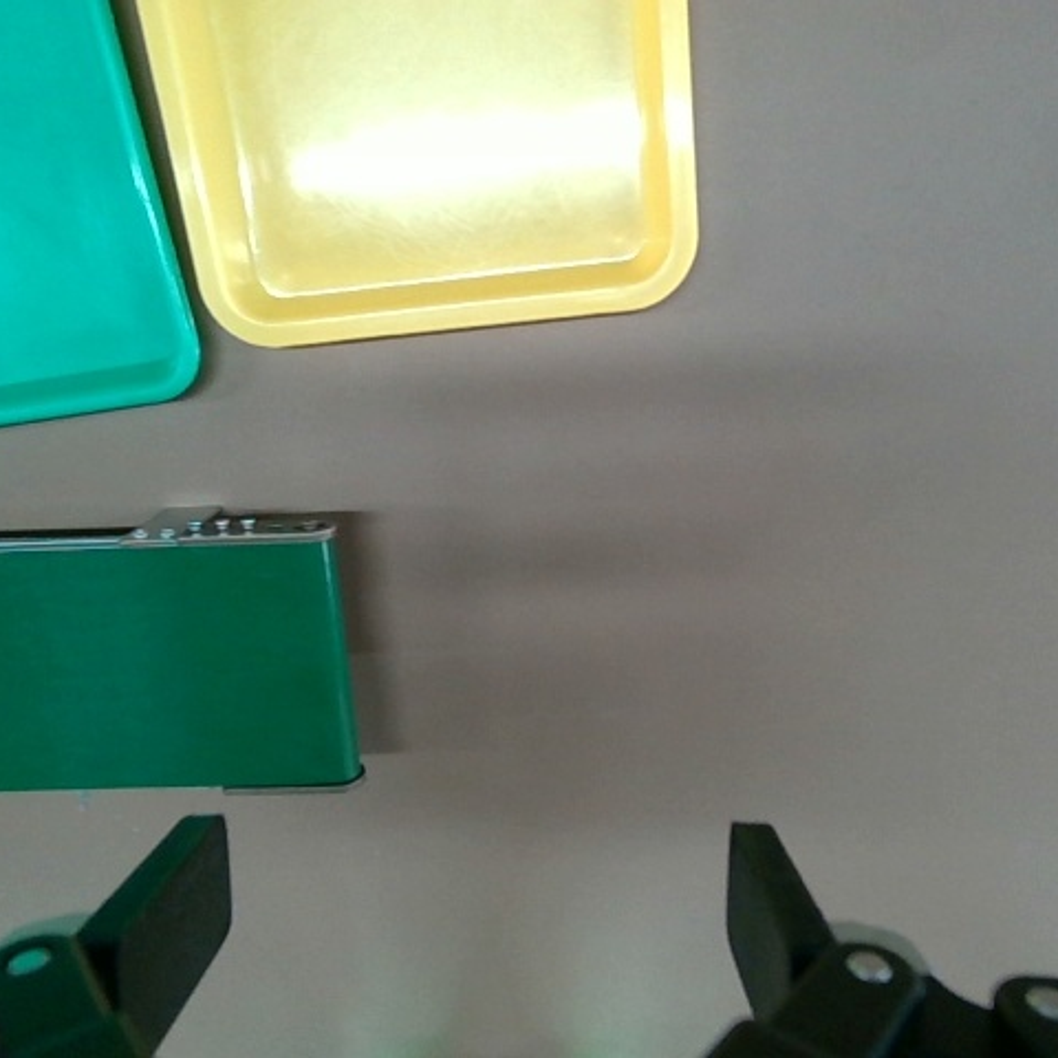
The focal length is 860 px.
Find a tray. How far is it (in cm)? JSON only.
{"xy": [397, 166], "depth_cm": 45.9}
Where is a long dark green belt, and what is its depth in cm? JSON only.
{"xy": [168, 651], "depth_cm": 47.5}
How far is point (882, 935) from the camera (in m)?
0.62
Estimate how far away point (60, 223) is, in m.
0.47
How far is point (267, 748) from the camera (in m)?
0.49
